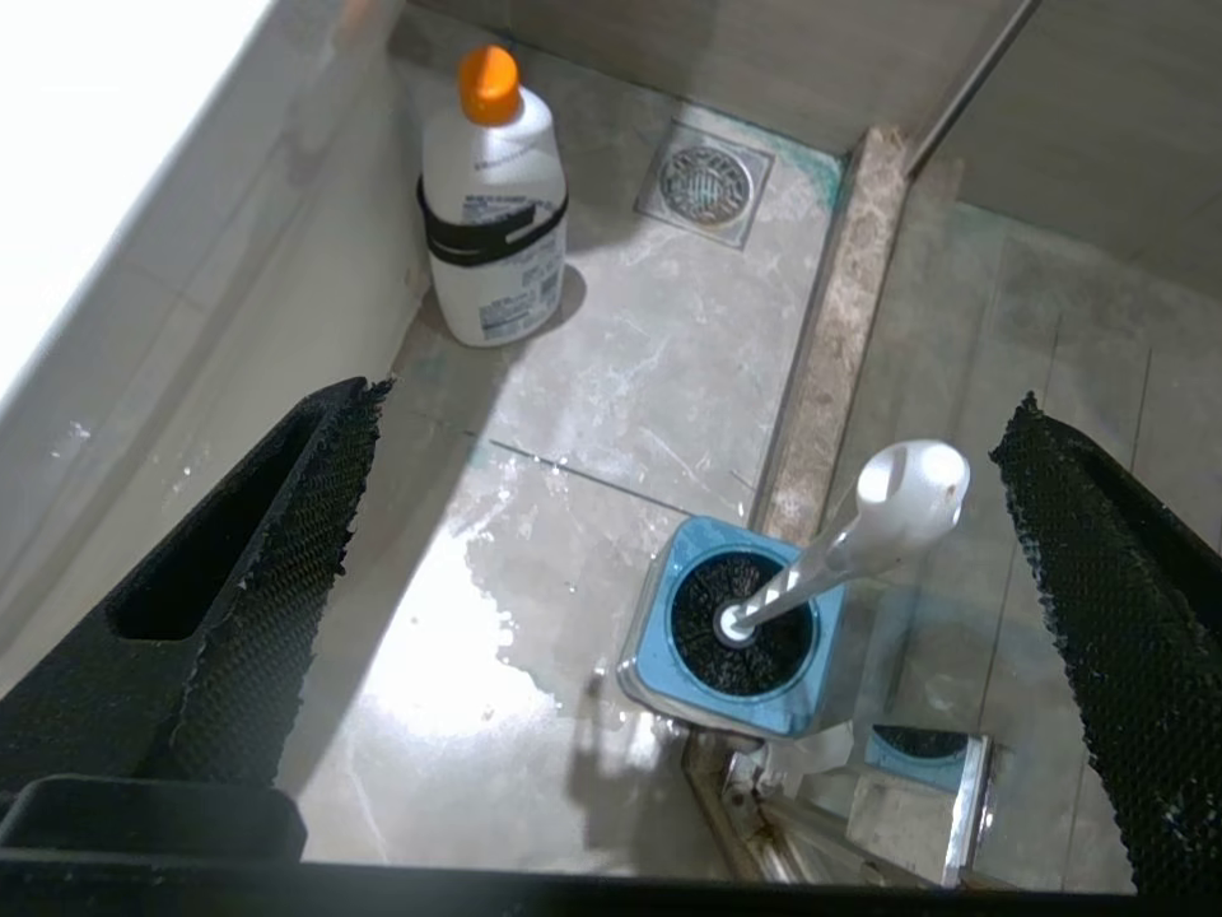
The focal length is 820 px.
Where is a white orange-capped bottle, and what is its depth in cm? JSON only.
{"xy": [494, 203], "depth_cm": 46.8}
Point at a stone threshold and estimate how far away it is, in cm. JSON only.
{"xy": [834, 319], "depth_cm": 64.2}
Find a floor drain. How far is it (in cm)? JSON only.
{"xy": [704, 186], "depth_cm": 71.6}
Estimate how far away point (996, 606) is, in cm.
61.7
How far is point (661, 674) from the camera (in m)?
0.433
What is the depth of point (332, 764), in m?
0.560
